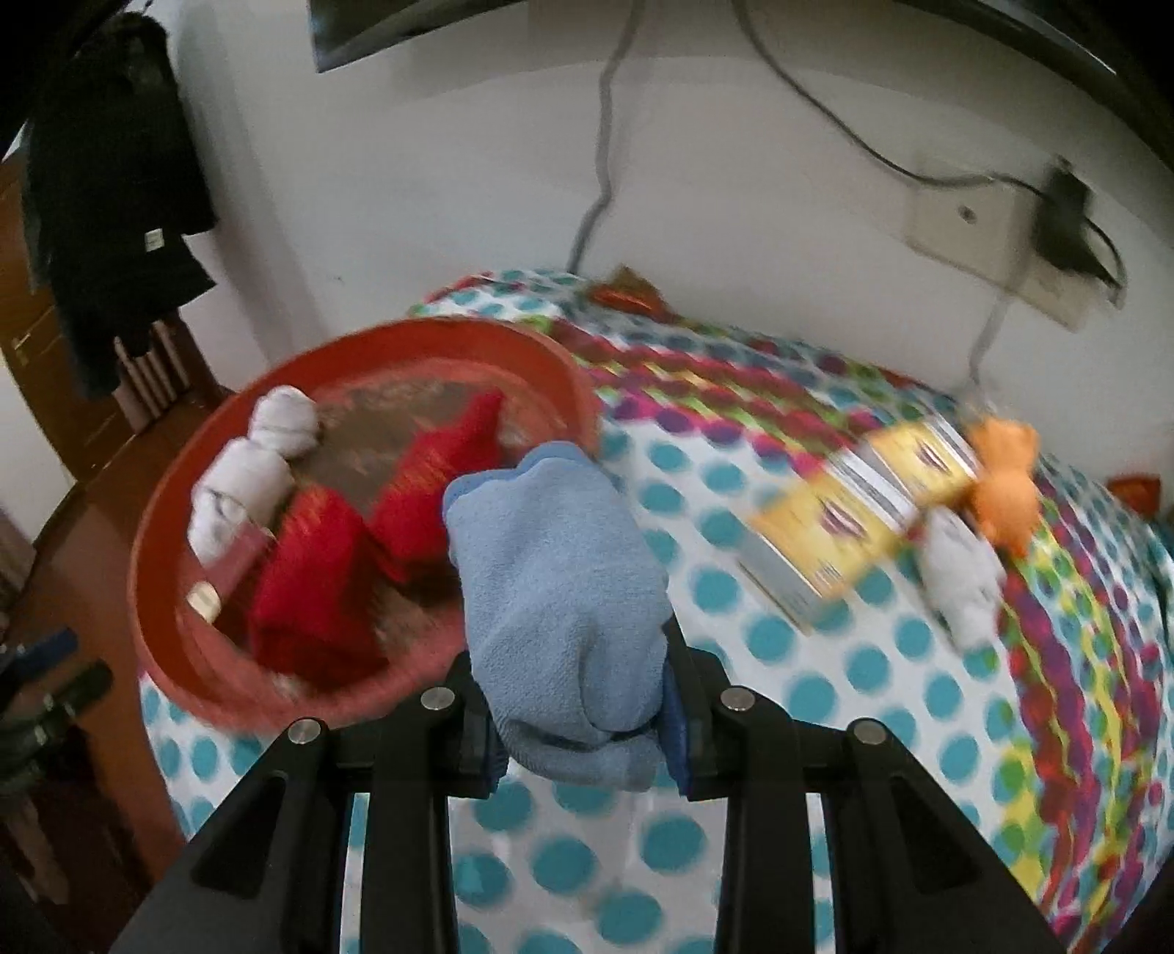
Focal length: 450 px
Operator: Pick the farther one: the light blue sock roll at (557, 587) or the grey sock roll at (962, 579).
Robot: the grey sock roll
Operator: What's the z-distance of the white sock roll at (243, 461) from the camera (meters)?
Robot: 0.22 meters
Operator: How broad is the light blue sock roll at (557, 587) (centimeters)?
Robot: 4 centimeters
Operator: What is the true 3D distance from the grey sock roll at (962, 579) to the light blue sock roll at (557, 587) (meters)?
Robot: 0.20 meters
